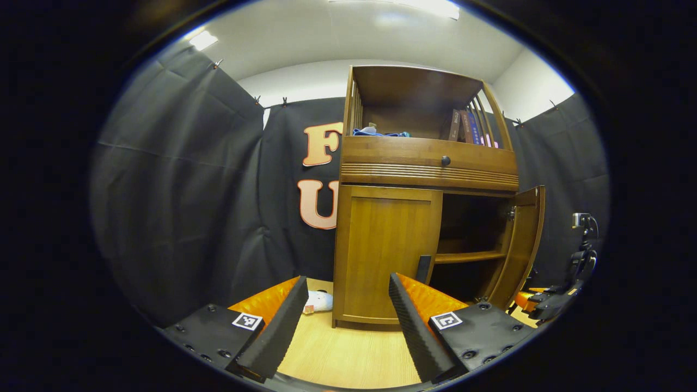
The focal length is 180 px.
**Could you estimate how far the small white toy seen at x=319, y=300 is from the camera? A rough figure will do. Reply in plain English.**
About 61 centimeters from the camera.

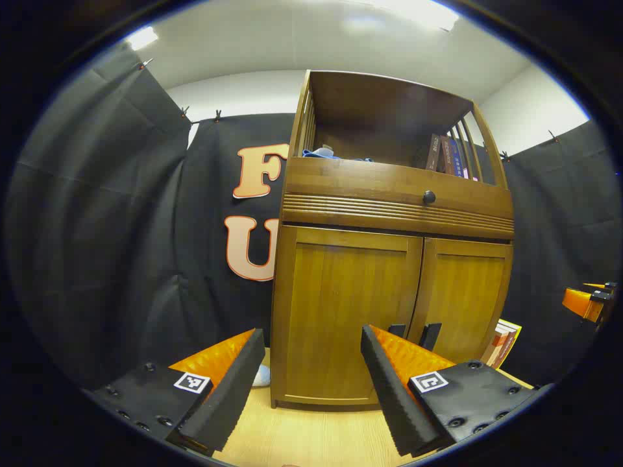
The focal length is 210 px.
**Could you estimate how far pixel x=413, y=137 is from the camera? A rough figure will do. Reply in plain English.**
About 83 centimeters from the camera.

